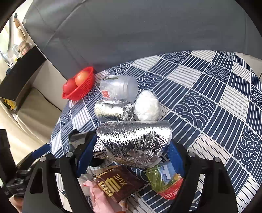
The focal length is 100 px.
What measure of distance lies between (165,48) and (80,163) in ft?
1.219

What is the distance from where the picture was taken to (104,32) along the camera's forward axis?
266 mm

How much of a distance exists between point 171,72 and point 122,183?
0.911ft

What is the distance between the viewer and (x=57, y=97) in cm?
71.8

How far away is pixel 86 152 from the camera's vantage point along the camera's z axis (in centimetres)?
8.0

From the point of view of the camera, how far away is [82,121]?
0.287m

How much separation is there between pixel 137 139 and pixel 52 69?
25.52 inches

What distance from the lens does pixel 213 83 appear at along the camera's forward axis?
0.171 metres

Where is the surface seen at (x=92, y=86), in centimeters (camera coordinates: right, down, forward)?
(-14.9, -8.9, 37.6)

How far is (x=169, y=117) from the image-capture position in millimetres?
181

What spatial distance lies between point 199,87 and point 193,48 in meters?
0.184

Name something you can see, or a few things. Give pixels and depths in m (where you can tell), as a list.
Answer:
- brown wrapper [114, 183]: 0.109 m
- white wad [147, 106]: 0.165 m
- crushed clear bottle [118, 88]
- table [204, 101]: 0.162 m
- green-and-red packet [163, 181]: 0.104 m
- smaller foil roll [111, 111]: 0.187 m

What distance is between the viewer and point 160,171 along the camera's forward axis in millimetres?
115

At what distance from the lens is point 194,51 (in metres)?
0.250

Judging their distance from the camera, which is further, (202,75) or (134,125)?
(202,75)

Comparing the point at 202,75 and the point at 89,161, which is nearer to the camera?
the point at 89,161

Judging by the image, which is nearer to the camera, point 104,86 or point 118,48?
point 104,86

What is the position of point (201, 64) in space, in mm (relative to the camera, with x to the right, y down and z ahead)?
(209, -129, 217)
